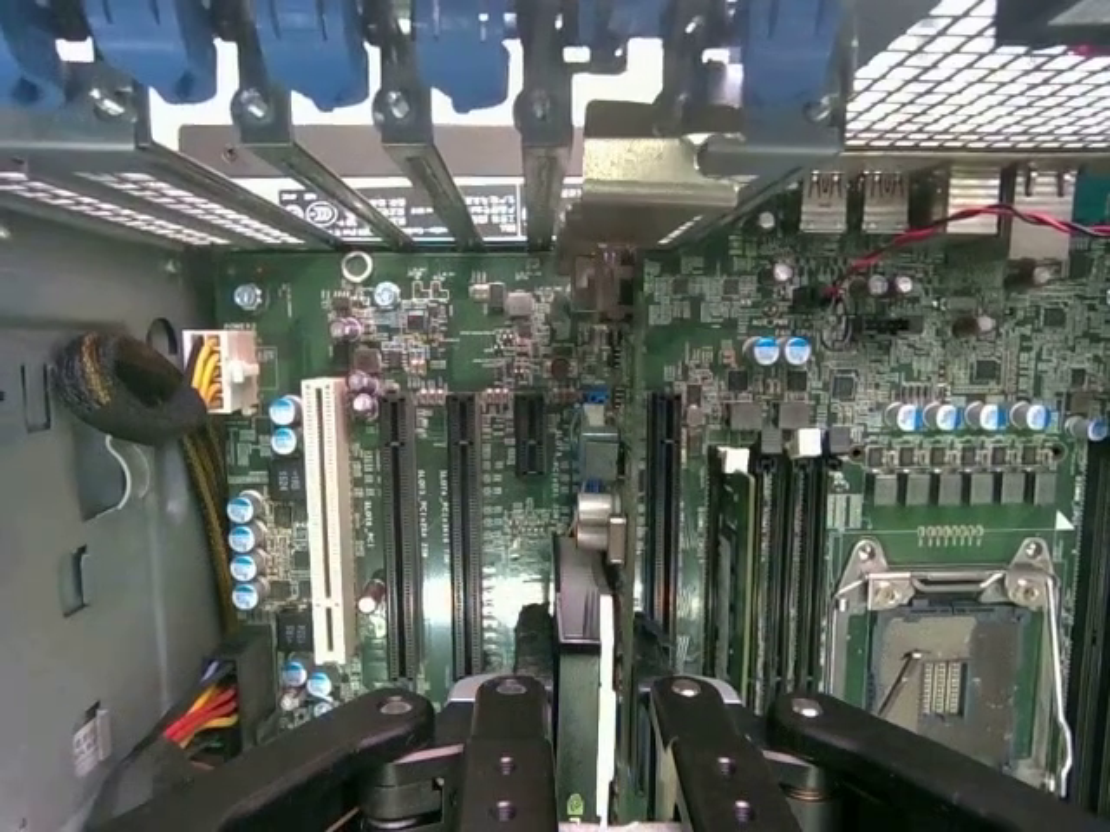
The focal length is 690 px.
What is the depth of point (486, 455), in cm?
21.3
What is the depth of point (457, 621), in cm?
21.7
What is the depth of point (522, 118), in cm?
9.9
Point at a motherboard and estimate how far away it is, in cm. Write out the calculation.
Pixel: (781, 481)
Edge pixels: (231, 548), (1083, 497)
Apparent size = sqrt((1083 - 231)^2 + (548 - 497)^2) = 854 px
True size ≈ 27.1 cm
Distance = focal length * true size / apparent size = 690 * 27.1 / 854 = 21.9 cm
